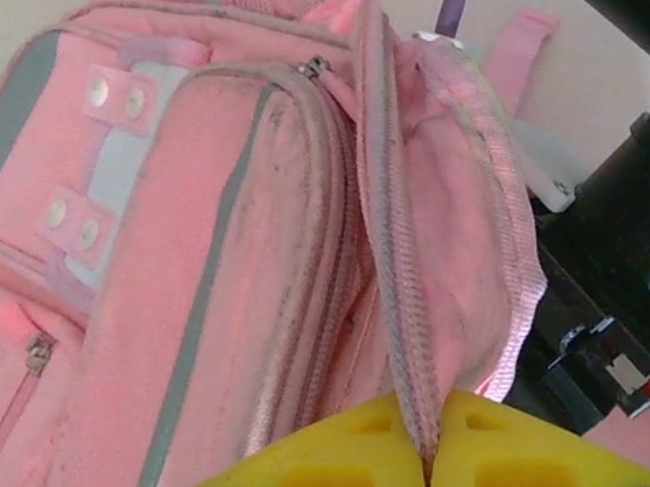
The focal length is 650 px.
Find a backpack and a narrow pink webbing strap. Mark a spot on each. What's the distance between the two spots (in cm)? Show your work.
Backpack: pixel (231, 214), depth ≈ 17.0 cm
Narrow pink webbing strap: pixel (512, 55), depth ≈ 40.6 cm
Offset across the image ≈ 13.9 cm
Depth offset = 40.6 − 17.0 = 23.6 cm
Straight-line distance = √(offset across the image² + depth offset²) = √(13.9² + 23.6²) = 27.4 cm
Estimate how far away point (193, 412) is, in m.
0.160
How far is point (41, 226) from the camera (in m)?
0.317
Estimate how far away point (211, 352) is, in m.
0.162
